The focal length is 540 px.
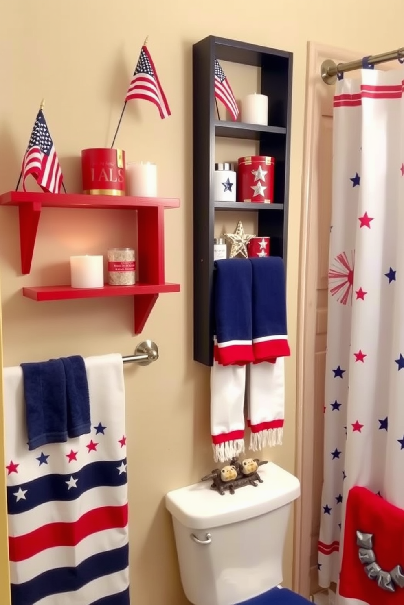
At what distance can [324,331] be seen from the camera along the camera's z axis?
1848 mm

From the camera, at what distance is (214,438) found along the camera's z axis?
5.04ft

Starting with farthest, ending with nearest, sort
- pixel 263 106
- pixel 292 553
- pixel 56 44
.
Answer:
1. pixel 292 553
2. pixel 263 106
3. pixel 56 44

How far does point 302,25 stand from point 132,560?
1.66 m

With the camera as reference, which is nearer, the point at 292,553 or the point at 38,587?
the point at 38,587

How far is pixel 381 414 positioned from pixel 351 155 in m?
0.83

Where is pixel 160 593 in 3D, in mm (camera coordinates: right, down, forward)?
(-124, 867, 1596)

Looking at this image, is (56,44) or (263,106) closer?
(56,44)

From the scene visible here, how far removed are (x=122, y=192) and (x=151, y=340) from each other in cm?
42

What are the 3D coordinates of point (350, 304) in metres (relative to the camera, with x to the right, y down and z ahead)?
(0.49, 0.01, 1.76)

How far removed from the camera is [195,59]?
4.68 feet

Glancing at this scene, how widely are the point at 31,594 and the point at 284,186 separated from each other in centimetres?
125

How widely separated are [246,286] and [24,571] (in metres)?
0.90

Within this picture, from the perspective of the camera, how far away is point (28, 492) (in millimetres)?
1262

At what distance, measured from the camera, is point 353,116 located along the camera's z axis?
65.0 inches

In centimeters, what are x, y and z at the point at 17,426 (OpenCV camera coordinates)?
(-43, 29, 124)

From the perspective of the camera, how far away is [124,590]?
1409 mm

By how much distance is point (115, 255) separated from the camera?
130 centimetres

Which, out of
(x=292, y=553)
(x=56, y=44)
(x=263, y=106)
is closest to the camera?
(x=56, y=44)

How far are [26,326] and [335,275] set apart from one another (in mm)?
989

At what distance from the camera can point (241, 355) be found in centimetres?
147

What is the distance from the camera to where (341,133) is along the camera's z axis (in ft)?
5.43

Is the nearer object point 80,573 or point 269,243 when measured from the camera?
point 80,573
